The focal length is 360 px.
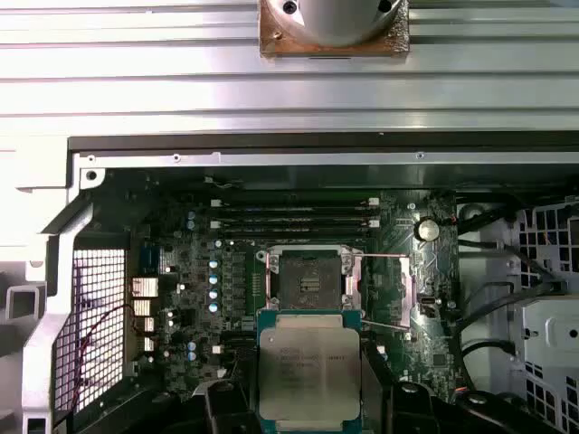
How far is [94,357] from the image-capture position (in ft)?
0.863

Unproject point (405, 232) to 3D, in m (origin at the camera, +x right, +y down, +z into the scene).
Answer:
(0.114, 0.012, 0.346)

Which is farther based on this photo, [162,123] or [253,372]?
[162,123]

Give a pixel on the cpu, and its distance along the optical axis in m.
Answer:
(308,371), 0.151 m

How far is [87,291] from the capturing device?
0.256 m

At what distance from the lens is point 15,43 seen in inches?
14.91

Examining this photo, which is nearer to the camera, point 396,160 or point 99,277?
point 396,160

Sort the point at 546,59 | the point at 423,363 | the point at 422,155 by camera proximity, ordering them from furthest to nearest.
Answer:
the point at 546,59 → the point at 423,363 → the point at 422,155

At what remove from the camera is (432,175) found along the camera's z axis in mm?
289

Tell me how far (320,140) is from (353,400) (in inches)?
5.16

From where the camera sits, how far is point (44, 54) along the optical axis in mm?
377

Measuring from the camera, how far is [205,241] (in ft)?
1.147

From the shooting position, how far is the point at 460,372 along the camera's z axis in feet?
1.102

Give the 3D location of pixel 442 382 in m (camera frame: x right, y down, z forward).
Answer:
(0.146, 0.152, 0.336)

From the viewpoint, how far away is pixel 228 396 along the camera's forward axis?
0.104 metres

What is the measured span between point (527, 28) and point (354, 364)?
1.337ft

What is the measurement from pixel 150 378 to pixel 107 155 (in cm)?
22.6

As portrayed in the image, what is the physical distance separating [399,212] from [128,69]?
0.315 meters
